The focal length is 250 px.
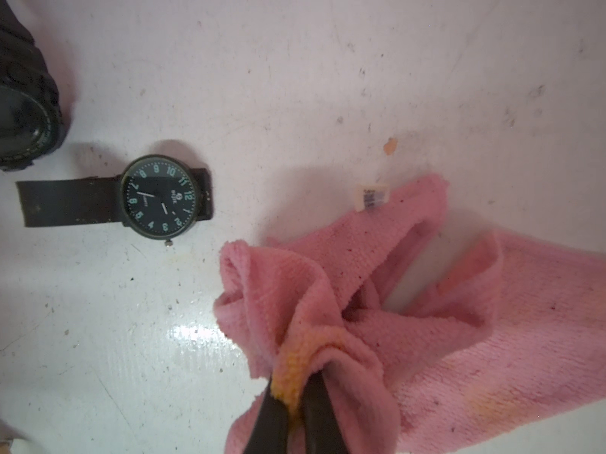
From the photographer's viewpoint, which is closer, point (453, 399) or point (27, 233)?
point (453, 399)

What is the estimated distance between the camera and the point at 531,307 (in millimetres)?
117

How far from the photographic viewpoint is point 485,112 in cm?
11.4

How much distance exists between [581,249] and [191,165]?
0.19m

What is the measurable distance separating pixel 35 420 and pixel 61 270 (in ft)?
0.34

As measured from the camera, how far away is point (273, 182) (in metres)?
0.13

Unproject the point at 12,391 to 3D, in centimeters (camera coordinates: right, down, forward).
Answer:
(-19.6, 10.4, 16.8)

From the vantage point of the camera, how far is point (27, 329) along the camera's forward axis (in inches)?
6.33

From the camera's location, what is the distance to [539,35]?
10.9 cm

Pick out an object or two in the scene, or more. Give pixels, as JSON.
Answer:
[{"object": "pink terry cloth", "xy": [459, 314]}]

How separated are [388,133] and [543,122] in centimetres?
6.5

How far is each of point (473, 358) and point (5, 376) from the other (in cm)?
28.7

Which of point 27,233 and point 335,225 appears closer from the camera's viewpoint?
point 335,225

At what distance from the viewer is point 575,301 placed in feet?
0.38

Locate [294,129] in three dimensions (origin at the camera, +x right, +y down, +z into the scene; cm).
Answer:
(-0.4, -4.5, 12.5)

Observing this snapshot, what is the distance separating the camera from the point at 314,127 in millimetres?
124

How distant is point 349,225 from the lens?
0.12 meters

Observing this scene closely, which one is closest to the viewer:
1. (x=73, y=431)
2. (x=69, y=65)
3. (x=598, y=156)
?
(x=598, y=156)
